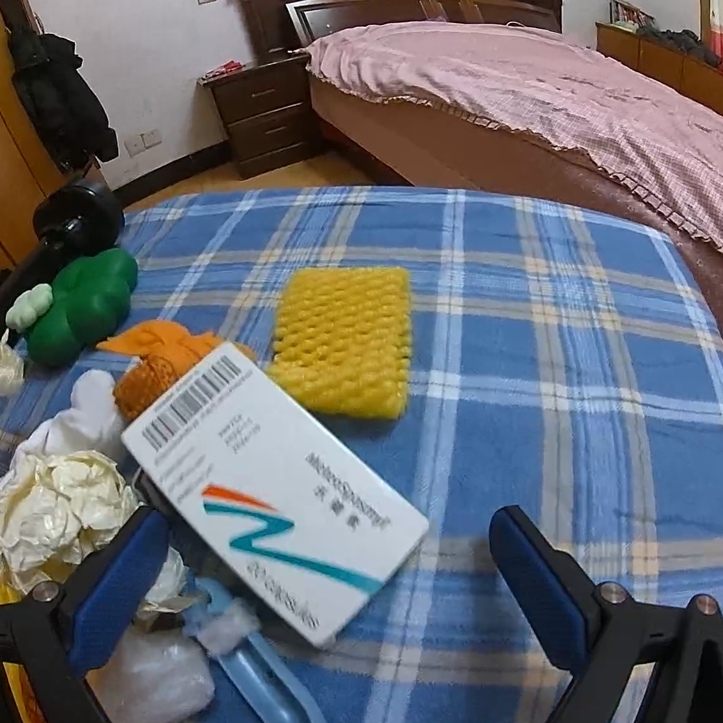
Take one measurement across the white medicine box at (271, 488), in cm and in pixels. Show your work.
True size ≈ 4.9 cm
Edges: (213, 553), (326, 428)
Size in the image = √((326 − 213)² + (553 − 428)²) = 169 px
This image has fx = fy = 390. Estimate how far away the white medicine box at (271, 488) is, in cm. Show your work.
Distance from the camera = focal length × true size ÷ size in the image = 390 × 4.9 ÷ 169 = 11.3 cm
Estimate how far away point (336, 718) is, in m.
0.09
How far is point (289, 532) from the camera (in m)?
0.10
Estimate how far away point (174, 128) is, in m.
1.49
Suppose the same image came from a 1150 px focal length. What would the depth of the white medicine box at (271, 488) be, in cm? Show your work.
Distance from the camera = focal length × true size ÷ size in the image = 1150 × 4.9 ÷ 169 = 33.3 cm
